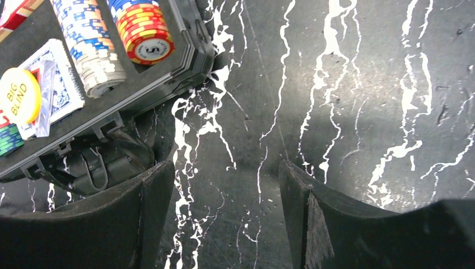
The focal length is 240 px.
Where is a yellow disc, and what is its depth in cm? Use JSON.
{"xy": [20, 91], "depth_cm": 21.3}
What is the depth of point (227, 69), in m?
0.23
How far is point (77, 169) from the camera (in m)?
0.28
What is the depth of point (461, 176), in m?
0.17
